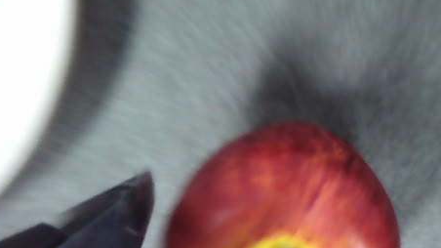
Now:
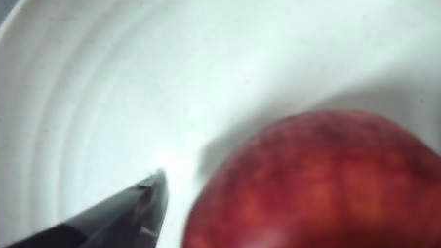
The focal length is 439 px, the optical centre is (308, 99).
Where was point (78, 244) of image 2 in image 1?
on the gripper
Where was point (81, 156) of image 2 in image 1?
out of view
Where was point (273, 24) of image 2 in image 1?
out of view
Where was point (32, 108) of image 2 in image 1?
out of view
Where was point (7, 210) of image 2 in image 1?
out of view
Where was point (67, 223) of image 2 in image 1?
on the gripper
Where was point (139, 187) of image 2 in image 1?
on the gripper
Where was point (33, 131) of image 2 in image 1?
out of view
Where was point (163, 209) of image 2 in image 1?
on the gripper
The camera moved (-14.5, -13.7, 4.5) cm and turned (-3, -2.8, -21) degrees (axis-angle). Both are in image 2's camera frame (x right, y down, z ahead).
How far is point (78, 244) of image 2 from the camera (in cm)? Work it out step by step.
Match in image 1: it moves with the camera, so can't triangulate
Depth by eye ≈ 8.8 cm
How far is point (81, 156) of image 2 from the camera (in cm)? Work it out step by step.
Match in image 1: out of view, so can't triangulate
Depth by eye ≈ 14.0 cm
